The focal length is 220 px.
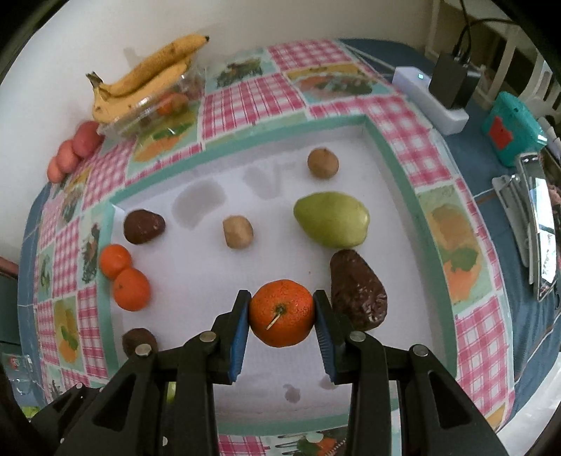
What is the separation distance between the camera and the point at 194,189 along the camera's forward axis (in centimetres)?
19.5

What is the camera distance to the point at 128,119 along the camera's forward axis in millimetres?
213

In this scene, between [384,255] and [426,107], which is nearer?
[384,255]

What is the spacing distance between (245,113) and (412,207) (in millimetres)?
199

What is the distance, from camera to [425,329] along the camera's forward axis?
127mm

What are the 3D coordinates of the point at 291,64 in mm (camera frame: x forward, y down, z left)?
(250, -274, -18)

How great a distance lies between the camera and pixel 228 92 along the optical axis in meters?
0.248

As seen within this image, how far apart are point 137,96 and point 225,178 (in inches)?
7.94

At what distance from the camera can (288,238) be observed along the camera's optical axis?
6.51 inches

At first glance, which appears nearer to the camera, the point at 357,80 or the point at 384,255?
the point at 384,255

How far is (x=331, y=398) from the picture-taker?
125mm

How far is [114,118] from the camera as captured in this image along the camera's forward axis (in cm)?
20.1

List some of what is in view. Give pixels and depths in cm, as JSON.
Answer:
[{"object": "green pear-shaped fruit", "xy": [331, 218], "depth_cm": 12.9}]

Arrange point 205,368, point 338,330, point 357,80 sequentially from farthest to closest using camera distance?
point 357,80 > point 338,330 > point 205,368

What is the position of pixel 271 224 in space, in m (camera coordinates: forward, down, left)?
(0.171, -0.013, 0.006)

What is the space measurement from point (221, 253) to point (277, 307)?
87 mm

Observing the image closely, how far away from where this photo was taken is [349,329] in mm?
83

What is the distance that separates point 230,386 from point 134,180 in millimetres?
250
